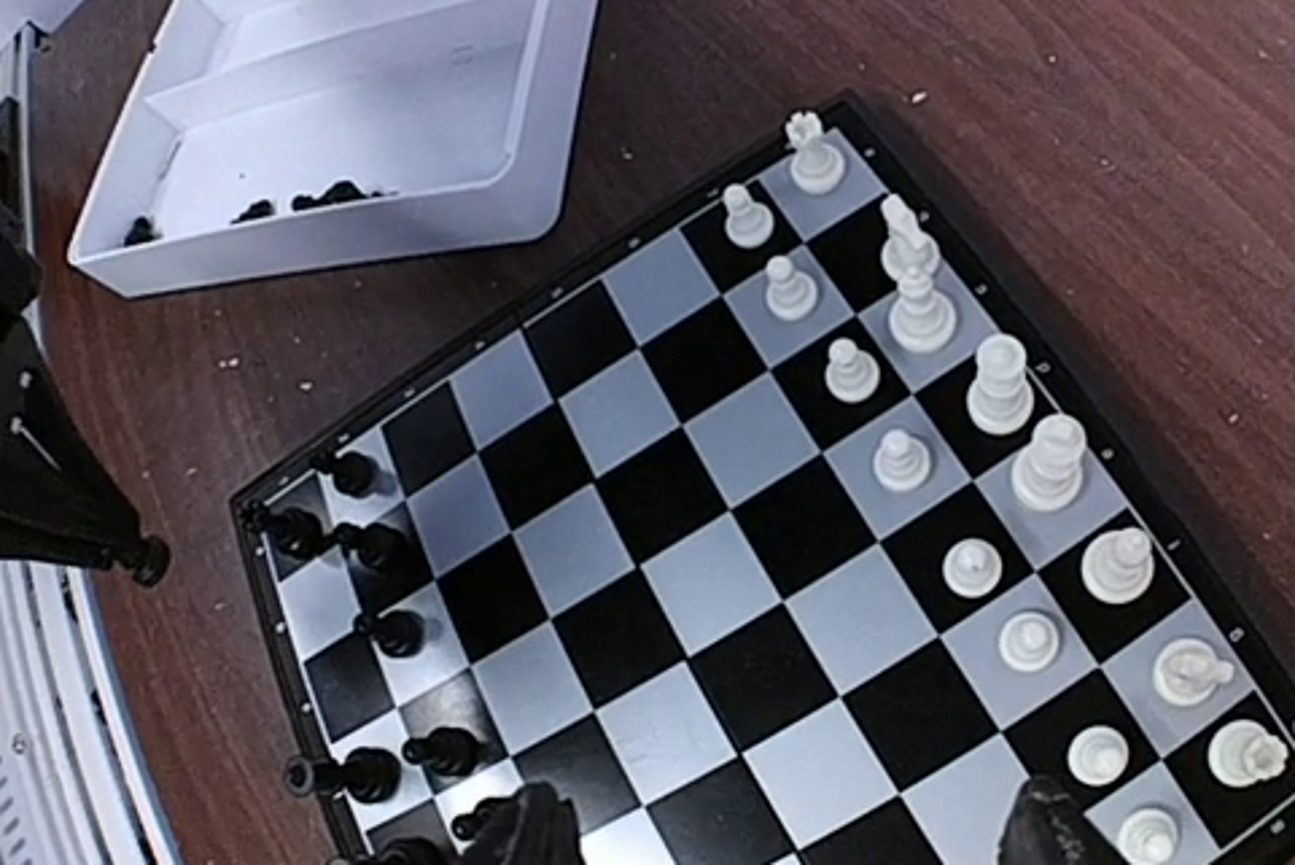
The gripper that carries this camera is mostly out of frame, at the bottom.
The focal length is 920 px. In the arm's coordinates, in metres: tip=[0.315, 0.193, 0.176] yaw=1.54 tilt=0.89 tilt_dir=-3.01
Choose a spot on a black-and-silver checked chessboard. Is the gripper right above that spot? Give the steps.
Black-and-silver checked chessboard: pixel (693, 626)
Going straight down, the gripper lands at: (894, 785)
Gap right in the image ≈ -0.055 m
Gap up in the image ≈ 0.046 m
Image right, in the arm's axes = (cos(yaw), sin(yaw)) = (cos(1.54), sin(1.54)) = (0.031, 1.000)
Image up, in the arm's axes = (-sin(yaw), cos(yaw)) = (-1.000, 0.031)
Move = gap right * image right + gap up * image up = -0.055 * (0.031, 1.000) + 0.046 * (-1.000, 0.031) = (-0.048, -0.054) m
New position = tip + move = (0.315, 0.193) + (-0.048, -0.054) = (0.267, 0.139) m
Length of the move = sqrt((-0.048)^2 + (-0.054)^2) = 0.072 m
Lined up (within 0.02 m)? 0.072 >= 0.02, so no
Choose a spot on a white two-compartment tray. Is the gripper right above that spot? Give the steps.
White two-compartment tray: pixel (375, 28)
Going straight down, the gripper lands at: (894, 785)
Gap right in the image ≈ -0.206 m
Gap up in the image ≈ 0.299 m
Image right, in the arm's axes = (cos(yaw), sin(yaw)) = (cos(1.54), sin(1.54)) = (0.031, 1.000)
Image up, in the arm's axes = (-sin(yaw), cos(yaw)) = (-1.000, 0.031)
Move = gap right * image right + gap up * image up = -0.206 * (0.031, 1.000) + 0.299 * (-1.000, 0.031) = (-0.305, -0.197) m
New position = tip + move = (0.315, 0.193) + (-0.305, -0.197) = (0.010, -0.004) m
Length of the move = sqrt((-0.305)^2 + (-0.197)^2) = 0.363 m
Lined up (within 0.02 m)? 0.363 >= 0.02, so no
